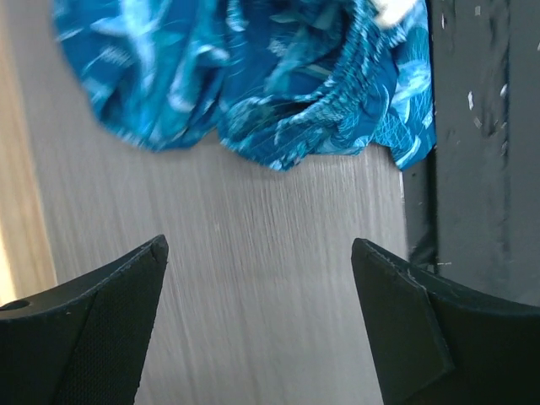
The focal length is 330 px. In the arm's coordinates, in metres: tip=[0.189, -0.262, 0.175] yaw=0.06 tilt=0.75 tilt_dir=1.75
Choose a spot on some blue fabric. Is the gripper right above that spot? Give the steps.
Blue fabric: at (208, 79)
Going straight down, the gripper lands at: (284, 201)
Error right in the picture ~ -0.054 m
Error up in the picture ~ 0.097 m
Picture right, in the arm's axes = (cos(yaw), sin(yaw)) = (cos(0.06), sin(0.06)) = (0.998, 0.060)
Picture up, in the arm's axes = (-sin(yaw), cos(yaw)) = (-0.060, 0.998)
Move = error right * picture right + error up * picture up = -0.054 * (0.998, 0.060) + 0.097 * (-0.060, 0.998) = (-0.060, 0.094) m
New position = tip + move = (0.189, -0.262) + (-0.060, 0.094) = (0.129, -0.168) m
Distance to move = sqrt((-0.060)**2 + 0.094**2) = 0.112 m
Lined up (within 0.02 m)? 0.112 >= 0.02, so no
